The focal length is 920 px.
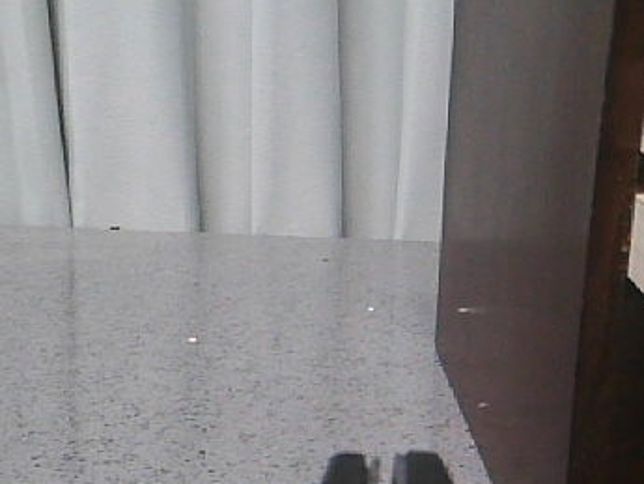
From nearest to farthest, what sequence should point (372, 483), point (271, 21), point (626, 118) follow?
point (372, 483) < point (626, 118) < point (271, 21)

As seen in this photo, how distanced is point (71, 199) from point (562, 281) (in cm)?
58.6

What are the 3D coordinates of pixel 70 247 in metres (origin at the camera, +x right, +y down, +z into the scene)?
(-0.192, 0.005, 0.725)

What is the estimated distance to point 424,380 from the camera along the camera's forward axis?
483 millimetres

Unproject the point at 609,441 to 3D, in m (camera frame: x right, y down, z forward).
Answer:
(0.086, 0.060, 0.271)

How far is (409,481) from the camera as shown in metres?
0.10

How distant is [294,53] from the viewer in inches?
28.93

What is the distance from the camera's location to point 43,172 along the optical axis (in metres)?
0.78

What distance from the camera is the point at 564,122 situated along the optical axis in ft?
0.93

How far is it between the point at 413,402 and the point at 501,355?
9.8cm

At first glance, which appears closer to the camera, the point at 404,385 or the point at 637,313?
the point at 637,313

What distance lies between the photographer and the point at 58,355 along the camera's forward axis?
1.667 feet

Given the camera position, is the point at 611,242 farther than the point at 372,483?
Yes

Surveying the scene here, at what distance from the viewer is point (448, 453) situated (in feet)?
1.32

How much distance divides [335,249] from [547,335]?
1.493 feet

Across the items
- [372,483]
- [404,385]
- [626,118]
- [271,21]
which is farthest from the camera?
[271,21]

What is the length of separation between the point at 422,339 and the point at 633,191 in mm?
298

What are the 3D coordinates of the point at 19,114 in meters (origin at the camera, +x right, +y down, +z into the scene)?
(-0.242, -0.102, 0.766)

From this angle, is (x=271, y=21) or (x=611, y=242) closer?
(x=611, y=242)

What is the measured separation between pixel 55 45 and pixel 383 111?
26.9 centimetres

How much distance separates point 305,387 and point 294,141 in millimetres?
326

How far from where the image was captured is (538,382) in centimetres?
30.5

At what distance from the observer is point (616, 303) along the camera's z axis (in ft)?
0.85
